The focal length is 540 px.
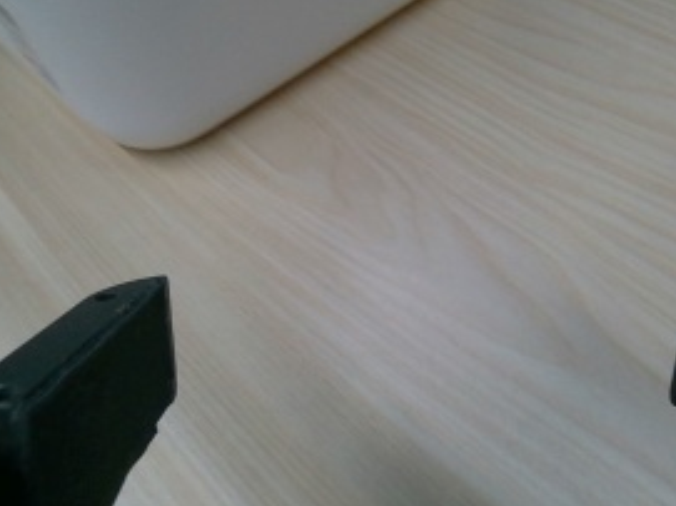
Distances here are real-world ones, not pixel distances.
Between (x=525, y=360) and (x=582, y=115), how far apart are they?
115 mm

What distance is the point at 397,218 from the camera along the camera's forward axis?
0.200m

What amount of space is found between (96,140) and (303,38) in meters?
0.099

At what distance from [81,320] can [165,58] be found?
136 millimetres

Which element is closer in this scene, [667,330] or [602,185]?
[667,330]

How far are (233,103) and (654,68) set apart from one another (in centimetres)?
18.5

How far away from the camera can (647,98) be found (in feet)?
0.733

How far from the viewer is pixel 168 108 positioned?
204mm

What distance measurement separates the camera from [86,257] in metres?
0.203

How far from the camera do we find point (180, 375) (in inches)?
6.81

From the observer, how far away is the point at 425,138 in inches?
8.71

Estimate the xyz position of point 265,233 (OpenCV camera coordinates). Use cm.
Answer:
(-2.6, -0.7, 20.1)

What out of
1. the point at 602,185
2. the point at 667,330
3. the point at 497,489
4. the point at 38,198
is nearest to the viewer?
the point at 497,489

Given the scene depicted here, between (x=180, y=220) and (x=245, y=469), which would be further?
(x=180, y=220)

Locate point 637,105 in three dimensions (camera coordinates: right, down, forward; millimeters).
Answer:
(126, -62, 221)

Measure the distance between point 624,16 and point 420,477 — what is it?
23.8cm

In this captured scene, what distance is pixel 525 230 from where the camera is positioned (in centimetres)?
19.2

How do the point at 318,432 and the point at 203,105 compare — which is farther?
the point at 203,105

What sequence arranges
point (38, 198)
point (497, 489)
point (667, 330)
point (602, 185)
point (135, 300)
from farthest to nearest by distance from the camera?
1. point (38, 198)
2. point (602, 185)
3. point (667, 330)
4. point (497, 489)
5. point (135, 300)

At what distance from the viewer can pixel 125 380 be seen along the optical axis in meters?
0.077

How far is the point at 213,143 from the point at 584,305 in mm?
157

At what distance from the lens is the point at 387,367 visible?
16.8cm

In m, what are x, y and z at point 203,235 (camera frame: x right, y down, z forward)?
(-0.049, -0.006, 0.203)
